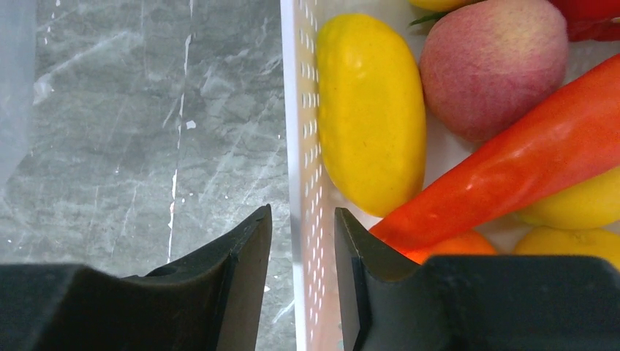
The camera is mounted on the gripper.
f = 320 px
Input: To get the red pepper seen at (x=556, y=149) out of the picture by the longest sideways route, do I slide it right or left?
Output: left
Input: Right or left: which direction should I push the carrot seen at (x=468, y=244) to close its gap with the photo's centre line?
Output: left
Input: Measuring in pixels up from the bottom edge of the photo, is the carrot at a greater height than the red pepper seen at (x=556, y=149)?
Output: no
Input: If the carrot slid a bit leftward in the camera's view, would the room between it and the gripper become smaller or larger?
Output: smaller
